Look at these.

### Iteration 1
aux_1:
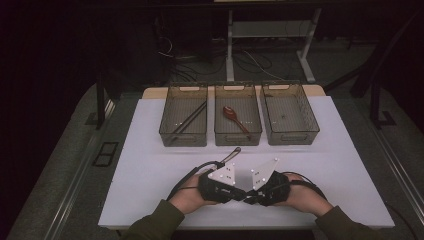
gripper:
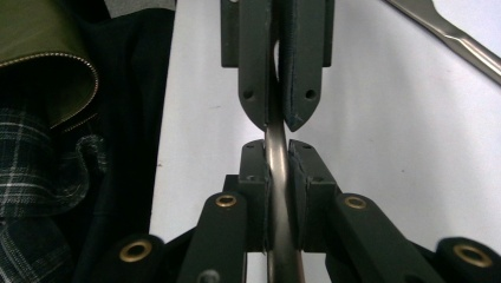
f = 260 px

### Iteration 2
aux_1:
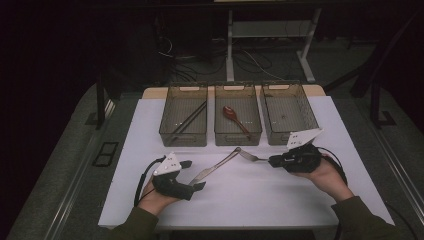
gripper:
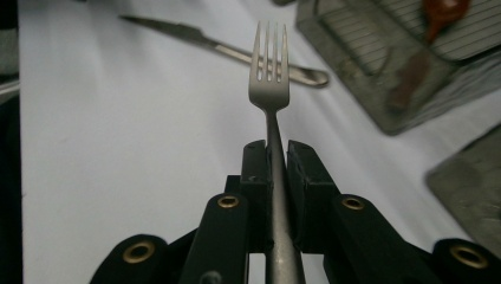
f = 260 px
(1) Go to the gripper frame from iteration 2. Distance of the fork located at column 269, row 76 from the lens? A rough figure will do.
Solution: 150 millimeters
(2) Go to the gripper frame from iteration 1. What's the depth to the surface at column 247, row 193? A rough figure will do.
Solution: 73 millimeters
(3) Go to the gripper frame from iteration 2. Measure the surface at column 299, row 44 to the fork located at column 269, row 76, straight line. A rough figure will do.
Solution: 119 millimeters
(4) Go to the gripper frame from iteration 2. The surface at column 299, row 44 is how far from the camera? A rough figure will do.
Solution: 248 millimeters
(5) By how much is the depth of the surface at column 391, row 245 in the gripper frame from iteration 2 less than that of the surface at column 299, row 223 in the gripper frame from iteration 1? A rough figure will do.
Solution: 24 millimeters
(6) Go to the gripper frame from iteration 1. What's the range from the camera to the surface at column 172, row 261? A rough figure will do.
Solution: 60 millimeters
